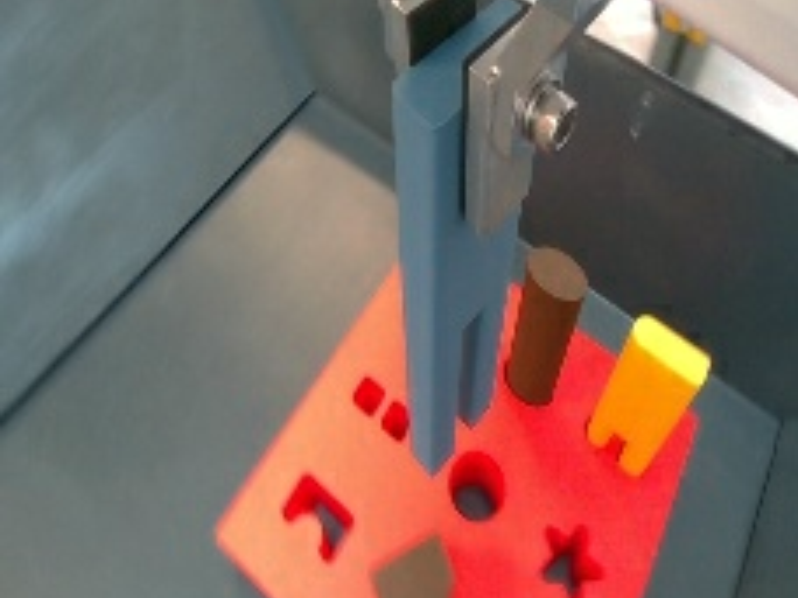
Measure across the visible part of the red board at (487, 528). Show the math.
Physical size ≈ 24.5 cm
Opposite edges: (268, 457), (647, 581)
Size in pixels = √((647 − 268)² + (581 − 457)²) = 399 px
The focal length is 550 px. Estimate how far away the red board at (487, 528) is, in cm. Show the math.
Depth = focal length × physical size ÷ size in pixels = 550 × 24.5 ÷ 399 = 33.8 cm
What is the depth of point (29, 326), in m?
0.42
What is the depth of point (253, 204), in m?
0.51
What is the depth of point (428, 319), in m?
0.17
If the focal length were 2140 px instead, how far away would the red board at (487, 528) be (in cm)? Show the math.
Depth = focal length × physical size ÷ size in pixels = 2140 × 24.5 ÷ 399 = 131.4 cm
